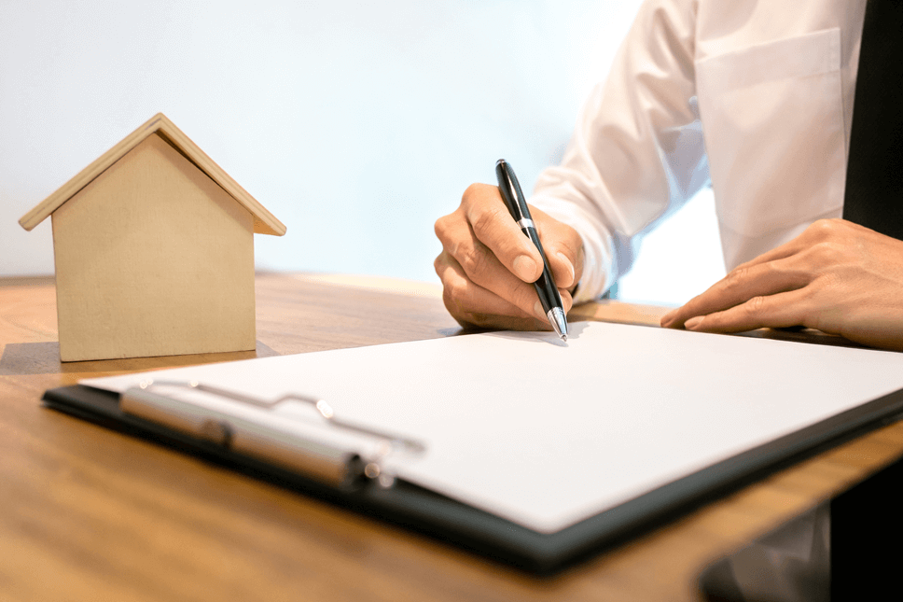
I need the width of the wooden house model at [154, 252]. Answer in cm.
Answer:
12cm
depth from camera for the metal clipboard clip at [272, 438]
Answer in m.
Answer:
0.22m
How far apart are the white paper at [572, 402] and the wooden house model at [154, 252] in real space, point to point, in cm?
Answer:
23cm
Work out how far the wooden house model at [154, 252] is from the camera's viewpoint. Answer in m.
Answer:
0.39m
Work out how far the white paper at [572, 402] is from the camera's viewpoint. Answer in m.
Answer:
0.28m
